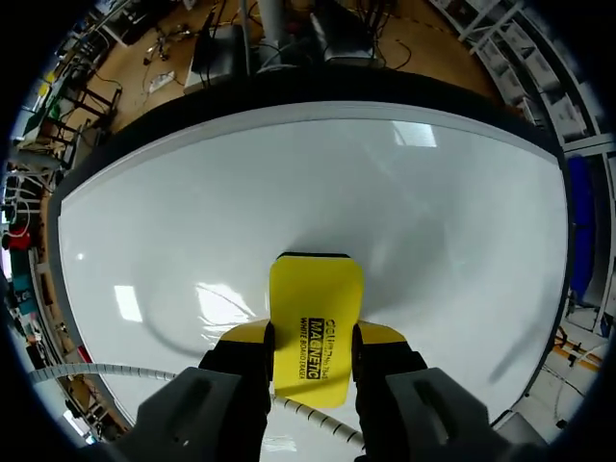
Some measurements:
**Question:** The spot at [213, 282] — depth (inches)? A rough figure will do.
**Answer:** It's roughly 5 in from the lens.

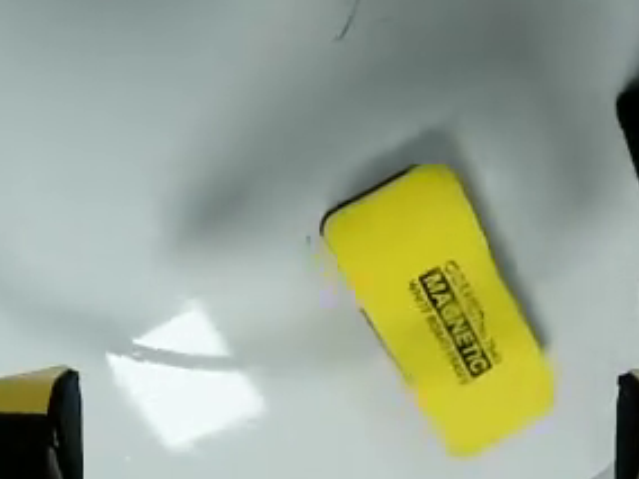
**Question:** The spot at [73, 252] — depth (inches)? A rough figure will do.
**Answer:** It's roughly 7 in from the lens.

